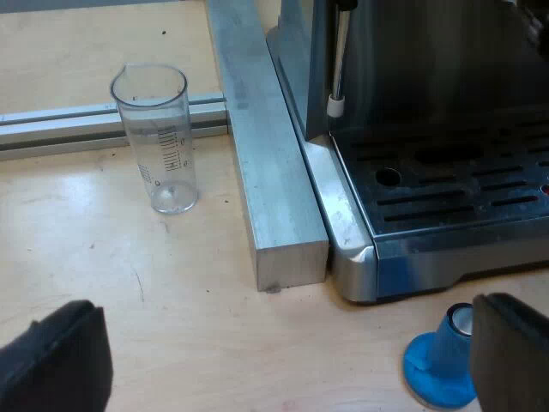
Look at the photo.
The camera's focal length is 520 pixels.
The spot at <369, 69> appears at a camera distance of 379 mm.
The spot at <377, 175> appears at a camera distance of 391 mm.
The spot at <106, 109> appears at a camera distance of 487 mm.
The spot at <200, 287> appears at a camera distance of 389 mm.
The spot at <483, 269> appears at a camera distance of 371 mm.
